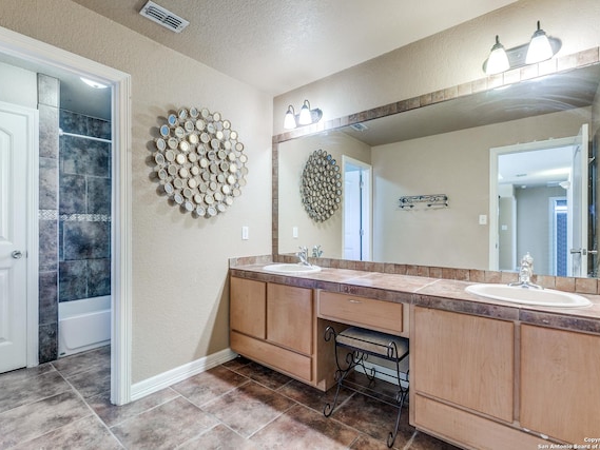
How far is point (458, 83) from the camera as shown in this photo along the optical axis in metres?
2.00

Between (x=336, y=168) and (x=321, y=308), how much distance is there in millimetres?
1267

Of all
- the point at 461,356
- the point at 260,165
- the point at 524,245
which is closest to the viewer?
the point at 461,356

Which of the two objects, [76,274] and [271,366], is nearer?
[271,366]

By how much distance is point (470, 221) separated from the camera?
2.06m

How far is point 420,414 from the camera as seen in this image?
167cm

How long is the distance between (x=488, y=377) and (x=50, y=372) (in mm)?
3068

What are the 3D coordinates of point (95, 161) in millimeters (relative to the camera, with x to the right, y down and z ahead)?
(-2269, -701, 3359)

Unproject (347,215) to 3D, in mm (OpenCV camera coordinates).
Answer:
(403, -81, 2664)

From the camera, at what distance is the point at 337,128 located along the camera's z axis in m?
2.58

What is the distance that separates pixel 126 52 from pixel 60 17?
0.36 meters

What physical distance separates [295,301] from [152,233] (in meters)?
1.13

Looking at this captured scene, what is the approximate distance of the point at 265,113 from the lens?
9.82 feet

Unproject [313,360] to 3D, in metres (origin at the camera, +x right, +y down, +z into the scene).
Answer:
(0.09, 0.92, 2.10)

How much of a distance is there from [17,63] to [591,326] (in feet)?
12.9

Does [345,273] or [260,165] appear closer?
[345,273]

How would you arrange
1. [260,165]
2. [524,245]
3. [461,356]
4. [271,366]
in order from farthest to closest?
[260,165]
[271,366]
[524,245]
[461,356]

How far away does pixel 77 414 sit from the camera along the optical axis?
1869 millimetres

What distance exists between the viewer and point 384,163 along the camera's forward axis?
2.43 m

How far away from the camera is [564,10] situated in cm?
168

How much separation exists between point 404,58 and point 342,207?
47.1 inches

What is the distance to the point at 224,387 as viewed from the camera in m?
2.24
